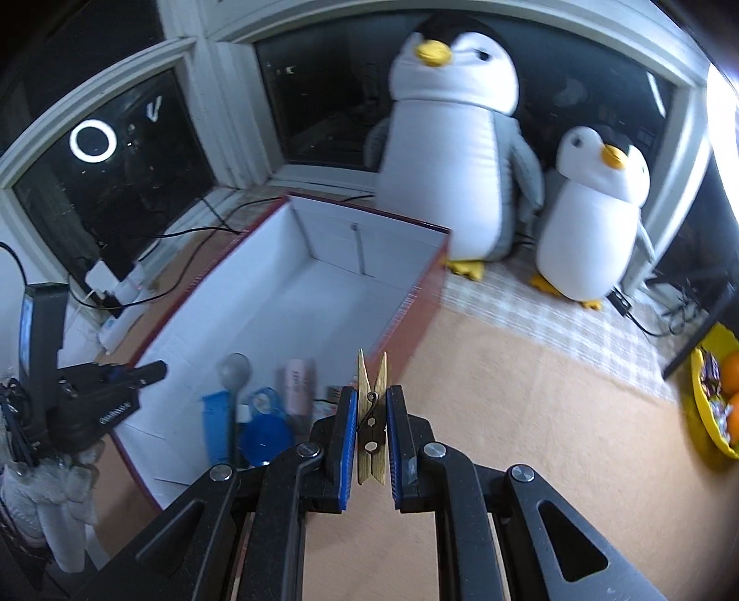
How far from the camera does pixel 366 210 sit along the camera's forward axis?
0.842 ft

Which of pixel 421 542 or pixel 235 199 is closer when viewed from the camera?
pixel 421 542

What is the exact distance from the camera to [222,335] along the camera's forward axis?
28.8cm

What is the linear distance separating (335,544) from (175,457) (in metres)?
0.193

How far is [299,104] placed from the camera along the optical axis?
46.2 cm

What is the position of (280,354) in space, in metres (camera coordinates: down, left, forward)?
(0.035, 0.097, 0.294)

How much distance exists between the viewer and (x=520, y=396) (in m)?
0.243

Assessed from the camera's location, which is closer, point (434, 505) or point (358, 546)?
point (434, 505)

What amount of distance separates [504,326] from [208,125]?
60.7 centimetres

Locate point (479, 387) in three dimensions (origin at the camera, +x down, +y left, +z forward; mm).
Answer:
(63, -104, 255)

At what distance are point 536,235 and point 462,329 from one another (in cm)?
15.1

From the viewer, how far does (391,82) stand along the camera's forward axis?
8.79 inches

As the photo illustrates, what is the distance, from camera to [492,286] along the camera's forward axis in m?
0.322

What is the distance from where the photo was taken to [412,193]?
281 millimetres

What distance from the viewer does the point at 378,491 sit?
0.212 metres

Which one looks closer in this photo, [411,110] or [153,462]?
[153,462]

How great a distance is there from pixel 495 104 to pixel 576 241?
6.32 inches

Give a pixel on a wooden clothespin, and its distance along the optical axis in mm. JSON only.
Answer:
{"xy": [372, 430], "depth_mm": 107}
